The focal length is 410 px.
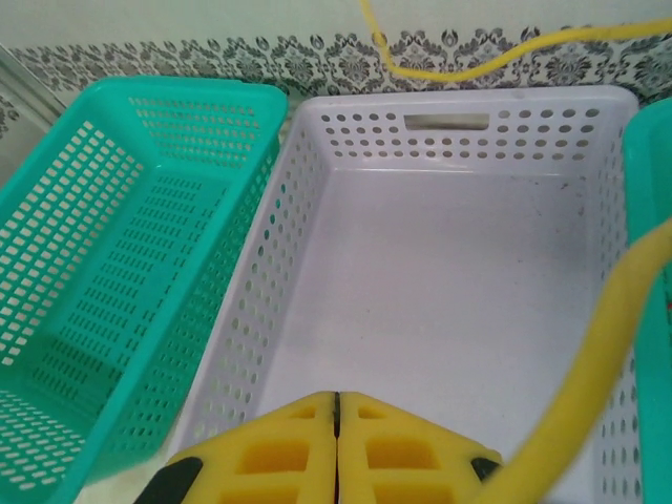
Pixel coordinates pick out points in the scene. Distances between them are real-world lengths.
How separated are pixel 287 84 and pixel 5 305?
355 millimetres

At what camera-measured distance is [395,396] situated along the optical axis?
30.5 cm

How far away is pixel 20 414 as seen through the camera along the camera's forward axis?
1.142 feet

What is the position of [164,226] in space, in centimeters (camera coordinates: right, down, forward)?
(-18.9, -3.3, 45.2)

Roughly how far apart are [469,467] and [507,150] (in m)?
0.331

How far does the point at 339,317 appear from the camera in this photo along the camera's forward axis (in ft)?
1.135

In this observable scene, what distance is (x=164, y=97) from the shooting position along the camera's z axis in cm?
40.8

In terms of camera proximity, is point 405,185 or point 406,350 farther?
point 405,185

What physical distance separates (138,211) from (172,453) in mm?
314

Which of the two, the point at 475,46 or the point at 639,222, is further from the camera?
the point at 475,46

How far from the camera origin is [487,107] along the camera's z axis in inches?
12.35

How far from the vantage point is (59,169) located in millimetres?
419

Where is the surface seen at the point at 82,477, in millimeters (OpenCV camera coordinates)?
(-144, 125, 232)

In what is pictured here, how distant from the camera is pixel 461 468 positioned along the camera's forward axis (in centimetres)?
6.0

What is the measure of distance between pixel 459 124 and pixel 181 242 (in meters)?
0.296

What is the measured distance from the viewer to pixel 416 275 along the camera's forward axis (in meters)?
0.344

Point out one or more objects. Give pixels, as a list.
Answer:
- thinner yellow strand (441, 76)
